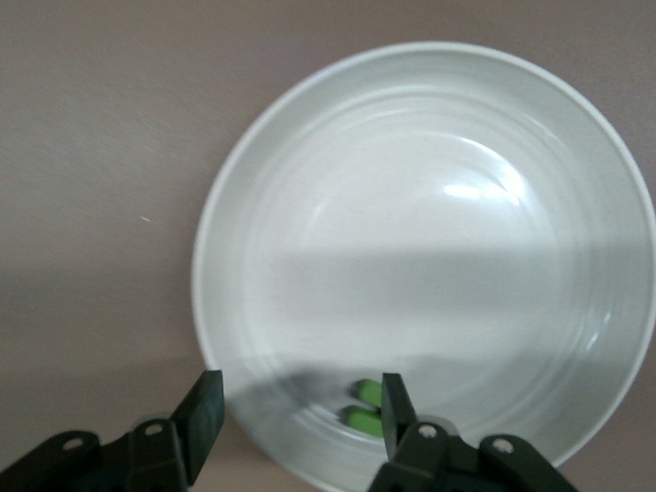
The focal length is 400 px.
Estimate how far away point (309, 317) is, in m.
0.185
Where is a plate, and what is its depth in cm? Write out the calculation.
Pixel: (432, 215)
Endpoints: (395, 45), (443, 417)
Apparent size = sqrt((443 - 395)^2 + (417 - 45)^2) = 375 px
Actual size ≈ 16.9 cm
Distance = focal length * actual size / apparent size = 400 * 16.9 / 375 = 18.0 cm
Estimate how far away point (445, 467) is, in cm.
10.2
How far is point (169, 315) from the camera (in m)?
0.187
